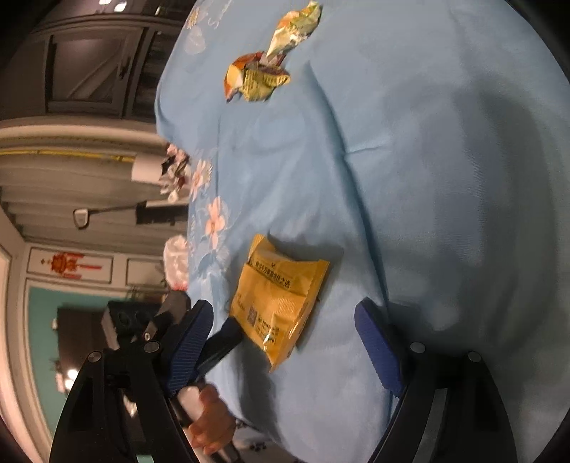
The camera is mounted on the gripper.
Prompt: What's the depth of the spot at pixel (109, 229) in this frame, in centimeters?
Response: About 159.3 centimeters.

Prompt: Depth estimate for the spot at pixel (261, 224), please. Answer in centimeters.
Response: About 21.7 centimeters.

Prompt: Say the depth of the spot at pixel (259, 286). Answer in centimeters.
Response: About 15.4 centimeters.

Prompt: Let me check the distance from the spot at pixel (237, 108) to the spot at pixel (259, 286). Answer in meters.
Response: About 0.327 meters.

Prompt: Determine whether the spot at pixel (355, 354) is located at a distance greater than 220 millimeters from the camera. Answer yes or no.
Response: No.

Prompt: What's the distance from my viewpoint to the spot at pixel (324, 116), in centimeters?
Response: About 14.9 centimeters.

